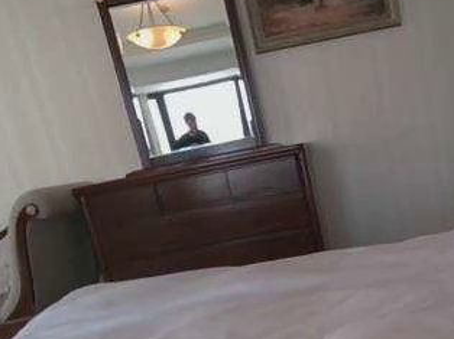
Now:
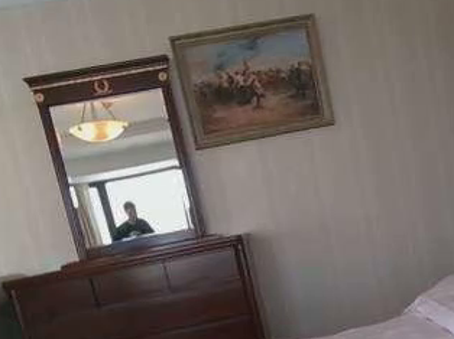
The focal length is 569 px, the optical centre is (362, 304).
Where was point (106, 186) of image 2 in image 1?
[165, 98]
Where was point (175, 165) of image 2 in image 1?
[235, 74]
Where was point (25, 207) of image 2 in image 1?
[89, 113]
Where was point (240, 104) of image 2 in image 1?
[302, 3]
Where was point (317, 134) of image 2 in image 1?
[382, 37]
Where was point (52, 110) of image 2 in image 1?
[112, 11]
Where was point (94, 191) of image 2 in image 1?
[154, 103]
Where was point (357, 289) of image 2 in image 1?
[419, 203]
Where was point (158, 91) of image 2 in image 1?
out of view
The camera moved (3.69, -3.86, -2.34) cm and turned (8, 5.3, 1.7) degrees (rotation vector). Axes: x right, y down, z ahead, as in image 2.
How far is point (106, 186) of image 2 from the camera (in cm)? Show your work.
Same point in image 1: (165, 98)
Lens distortion: small
Corrected for the turn = (165, 98) rotated by (-8, -5.3, -1.7) degrees = (108, 185)
Parallax in x = 108 - 106 = 2 px, too small to triangulate
Depth by eye ≈ 307.2 cm
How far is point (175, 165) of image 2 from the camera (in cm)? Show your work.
Same point in image 1: (235, 74)
Lens distortion: small
Corrected for the turn = (235, 74) rotated by (-8, -5.3, -1.7) degrees = (180, 162)
Parallax in x = 180 - 175 = 5 px, too small to triangulate
Depth by eye ≈ 310.6 cm
